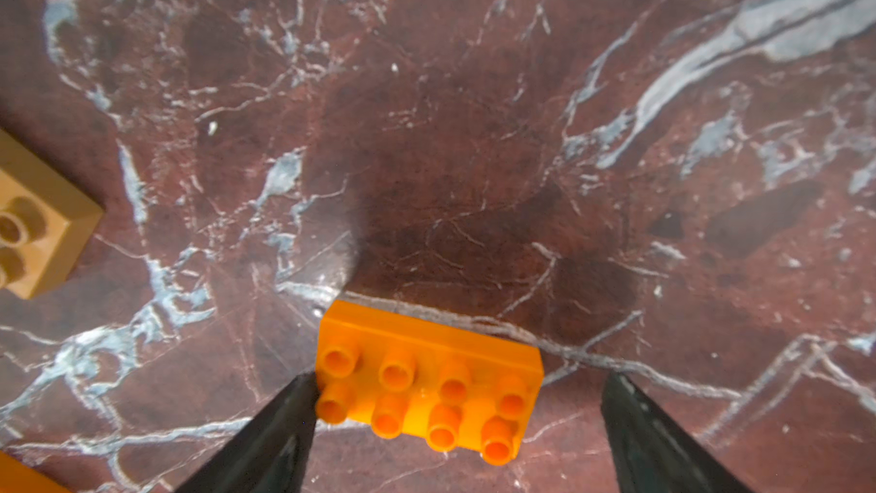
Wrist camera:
According to the wrist camera, the lego located at <444, 384> sits relative to the claw's center line at 0.2 inches up.
